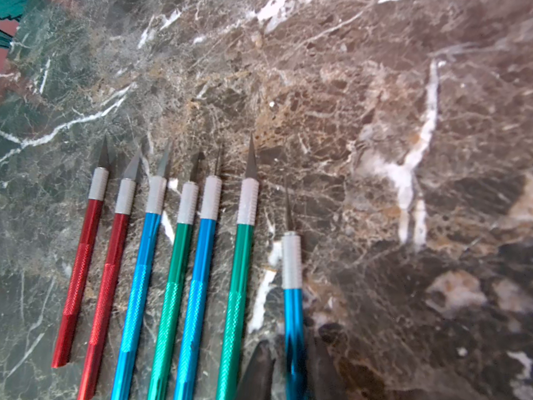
* **offset from gripper axis to the blue knife @ x=291, y=309:** 1 mm right, 8 mm up
* **tool tip to the blue knife @ x=291, y=309 along axis:** 10 mm
